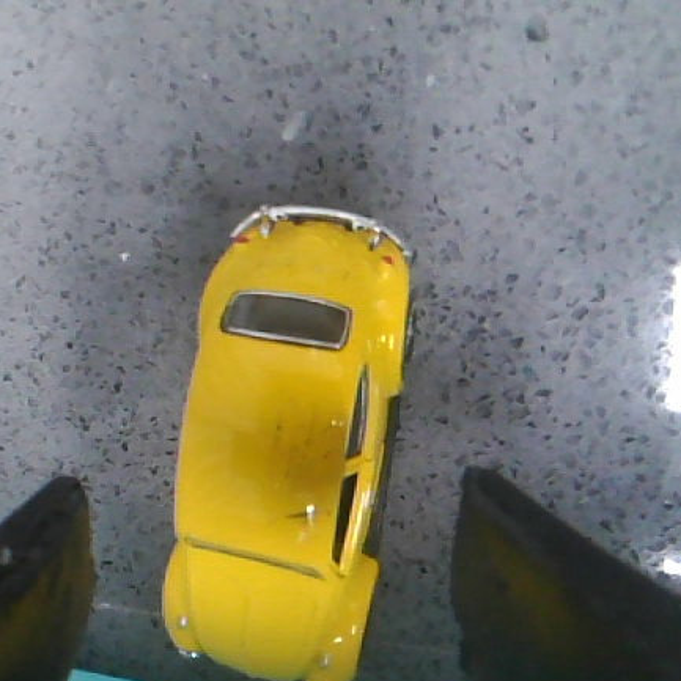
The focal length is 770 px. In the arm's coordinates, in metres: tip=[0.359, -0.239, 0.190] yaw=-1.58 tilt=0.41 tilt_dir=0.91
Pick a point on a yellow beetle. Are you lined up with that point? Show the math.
Yellow beetle: pixel (298, 378)
Where the gripper would land: (307, 511)
Gap right in the image: about -0.003 m
Gap up in the image: about 0.024 m
Image right, in the arm's axes = (cos(yaw), sin(yaw)) = (cos(-1.58), sin(-1.58)) = (-0.009, -1.000)
Image up, in the arm's axes = (-sin(yaw), cos(yaw)) = (1.000, -0.009)
Move = gap right * image right + gap up * image up = -0.003 * (-0.009, -1.000) + 0.024 * (1.000, -0.009) = (0.024, 0.003) m
New position = tip + move = (0.359, -0.239) + (0.024, 0.003) = (0.383, -0.236) m
Distance to move = sqrt(0.024^2 + 0.003^2) = 0.024 m
Lined up (within 0.02 m)? 0.024 >= 0.02, so no
